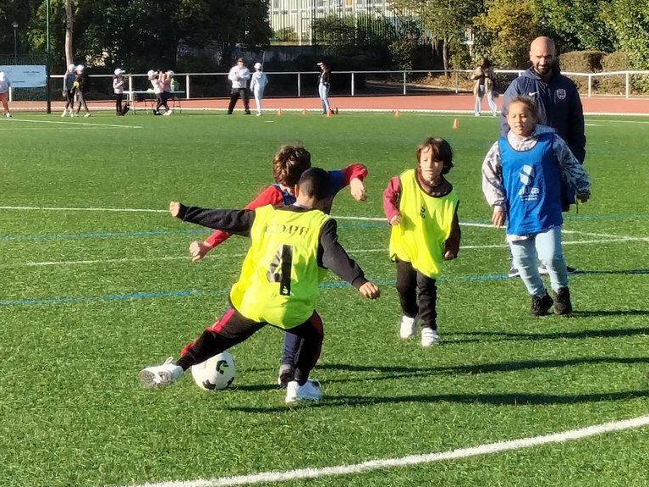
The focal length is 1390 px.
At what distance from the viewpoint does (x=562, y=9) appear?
6294cm

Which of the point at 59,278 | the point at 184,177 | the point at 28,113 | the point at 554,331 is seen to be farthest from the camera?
the point at 28,113

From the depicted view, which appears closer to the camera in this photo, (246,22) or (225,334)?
(225,334)

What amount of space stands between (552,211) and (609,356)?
4.50 ft

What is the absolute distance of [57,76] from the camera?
46.8 metres

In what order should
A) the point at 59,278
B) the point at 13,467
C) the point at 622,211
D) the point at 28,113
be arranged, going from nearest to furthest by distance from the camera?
the point at 13,467
the point at 59,278
the point at 622,211
the point at 28,113

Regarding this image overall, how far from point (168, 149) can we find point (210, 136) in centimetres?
424

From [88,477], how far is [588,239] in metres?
8.20

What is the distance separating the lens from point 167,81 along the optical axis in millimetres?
43998

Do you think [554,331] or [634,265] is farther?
[634,265]

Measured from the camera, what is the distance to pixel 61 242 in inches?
501

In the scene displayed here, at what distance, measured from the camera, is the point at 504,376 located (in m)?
7.34

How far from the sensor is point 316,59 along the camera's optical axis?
61.6 m

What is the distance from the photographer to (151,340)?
828cm

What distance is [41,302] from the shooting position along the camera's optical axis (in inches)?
377

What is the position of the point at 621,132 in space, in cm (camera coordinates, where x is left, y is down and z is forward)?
(-658, -246, 3064)

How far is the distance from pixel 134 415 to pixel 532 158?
11.4 feet

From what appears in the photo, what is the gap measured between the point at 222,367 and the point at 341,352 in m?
1.19

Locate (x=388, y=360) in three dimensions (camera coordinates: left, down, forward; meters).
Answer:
(-0.36, 0.65, 7.74)

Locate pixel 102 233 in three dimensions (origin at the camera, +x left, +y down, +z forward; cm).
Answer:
(212, -10, 1343)

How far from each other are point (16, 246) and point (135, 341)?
454 centimetres

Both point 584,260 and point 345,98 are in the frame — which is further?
point 345,98

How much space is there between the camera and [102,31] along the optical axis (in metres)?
59.4
